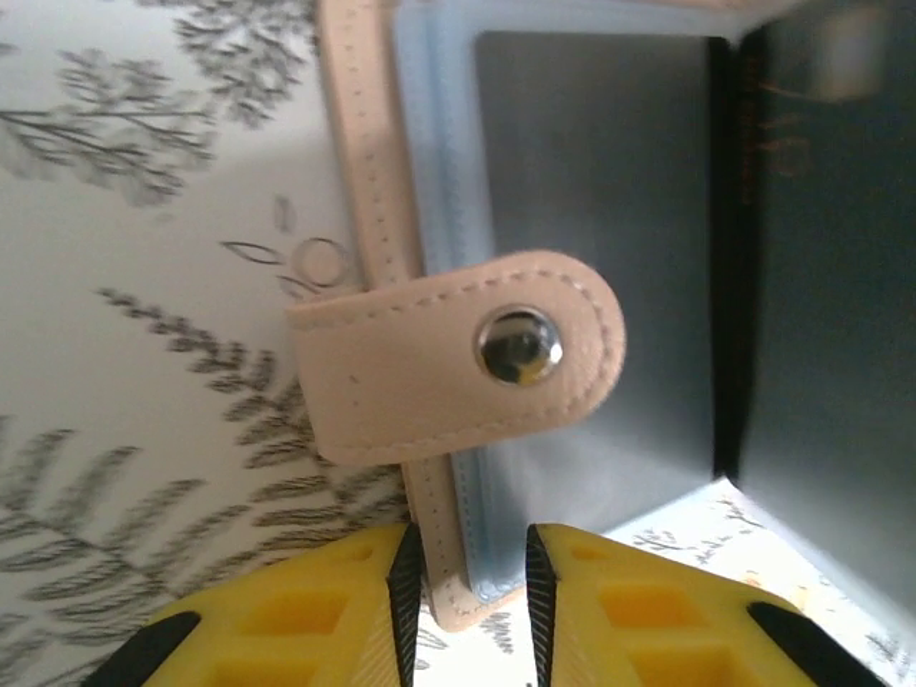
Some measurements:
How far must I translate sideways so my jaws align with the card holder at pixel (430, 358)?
0.6 centimetres to the left

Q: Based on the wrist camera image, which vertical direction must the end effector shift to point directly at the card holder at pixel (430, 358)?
up

